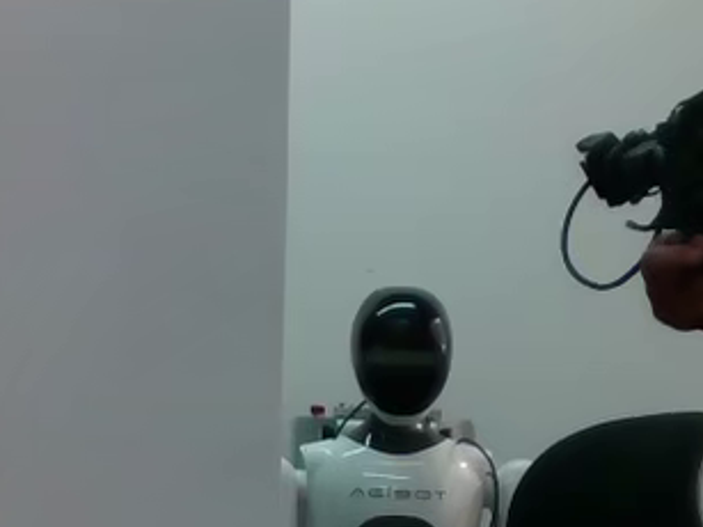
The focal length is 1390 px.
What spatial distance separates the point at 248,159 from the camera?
688 millimetres

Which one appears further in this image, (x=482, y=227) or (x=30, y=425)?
(x=482, y=227)

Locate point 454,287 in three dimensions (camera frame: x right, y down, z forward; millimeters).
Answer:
(212, 50, 2900)

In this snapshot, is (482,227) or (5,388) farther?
(482,227)

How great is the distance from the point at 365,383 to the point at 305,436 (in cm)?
40.7

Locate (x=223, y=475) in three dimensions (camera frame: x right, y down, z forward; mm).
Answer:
(-61, 101, 656)

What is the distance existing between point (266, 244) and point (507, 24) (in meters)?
2.422

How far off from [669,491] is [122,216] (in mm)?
1209

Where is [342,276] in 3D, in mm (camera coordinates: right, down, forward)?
(-18, 25, 2847)

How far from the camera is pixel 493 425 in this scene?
2.865 metres

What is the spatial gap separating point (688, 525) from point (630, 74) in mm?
1518

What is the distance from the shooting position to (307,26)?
2961 mm

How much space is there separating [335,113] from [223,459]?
7.570ft

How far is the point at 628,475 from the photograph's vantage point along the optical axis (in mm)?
1771

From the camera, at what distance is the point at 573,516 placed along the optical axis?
1815 mm

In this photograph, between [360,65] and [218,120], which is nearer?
[218,120]

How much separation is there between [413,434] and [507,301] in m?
0.793

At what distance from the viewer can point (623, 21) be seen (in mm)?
3059

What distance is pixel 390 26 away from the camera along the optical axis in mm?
2991

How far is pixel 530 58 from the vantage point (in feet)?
9.903

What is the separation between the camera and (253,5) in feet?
2.306
